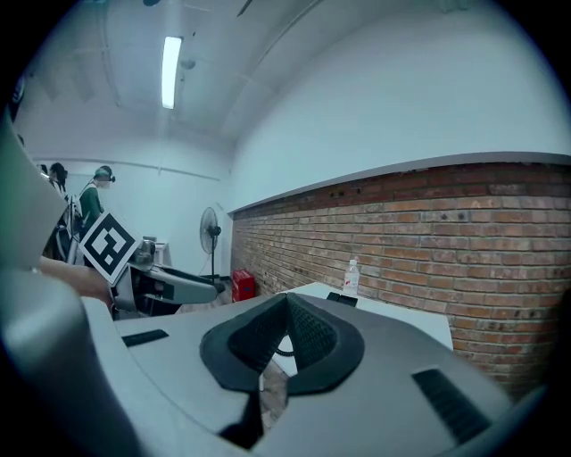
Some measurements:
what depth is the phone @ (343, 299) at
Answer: 472 mm
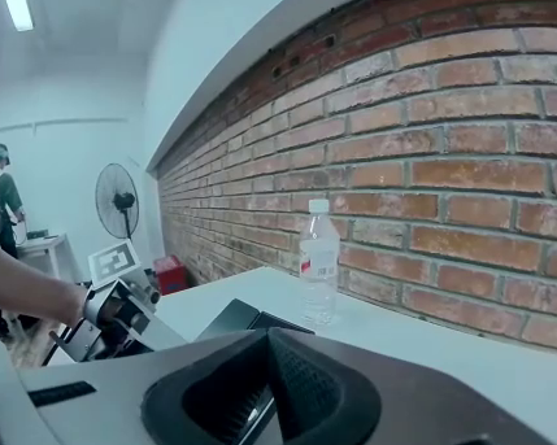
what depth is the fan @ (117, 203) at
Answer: 1643 mm
